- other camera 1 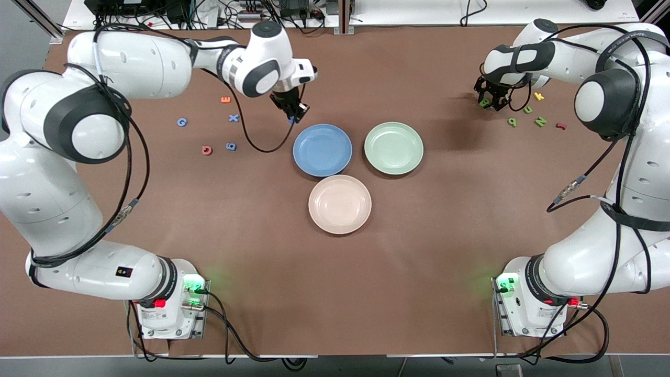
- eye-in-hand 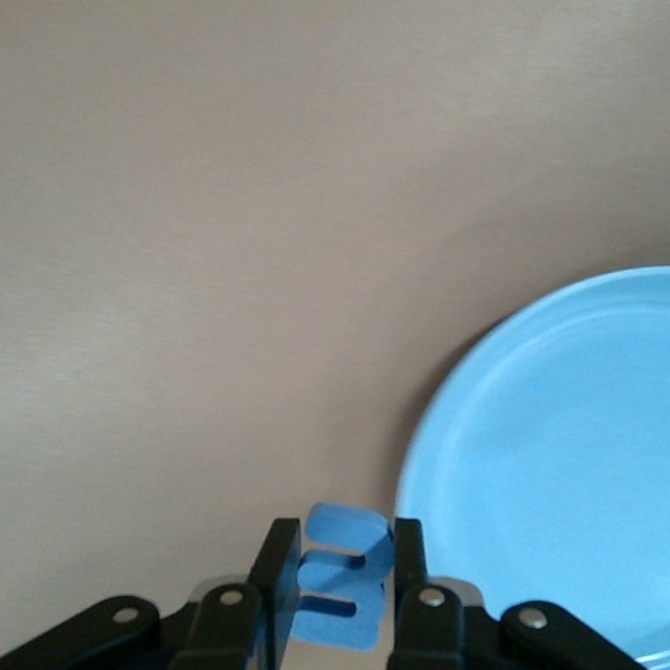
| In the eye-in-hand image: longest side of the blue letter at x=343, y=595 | 4 centimeters |
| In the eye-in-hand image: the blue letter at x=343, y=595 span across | 2 centimeters |
